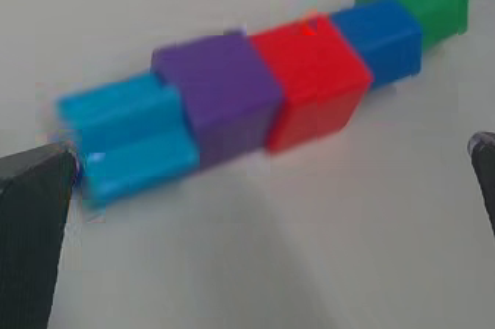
Is the blue block located at [153, 160] more than 0.03 m in width?
no
